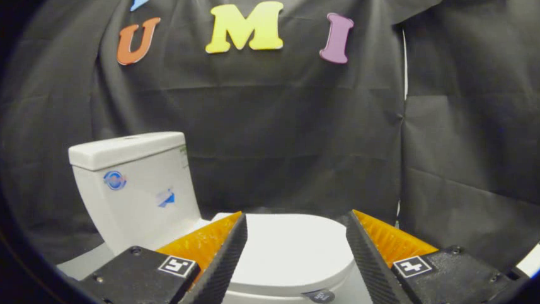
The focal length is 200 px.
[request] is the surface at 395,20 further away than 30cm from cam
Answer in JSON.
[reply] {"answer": true}
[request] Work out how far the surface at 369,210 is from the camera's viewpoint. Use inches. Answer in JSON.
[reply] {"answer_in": 40.6}
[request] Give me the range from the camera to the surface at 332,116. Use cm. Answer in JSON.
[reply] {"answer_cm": 97.4}
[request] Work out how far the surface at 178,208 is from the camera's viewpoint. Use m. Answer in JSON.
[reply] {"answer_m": 0.548}
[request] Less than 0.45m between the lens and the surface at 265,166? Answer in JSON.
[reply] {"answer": false}
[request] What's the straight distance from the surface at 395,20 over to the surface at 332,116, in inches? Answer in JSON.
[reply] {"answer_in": 27.5}
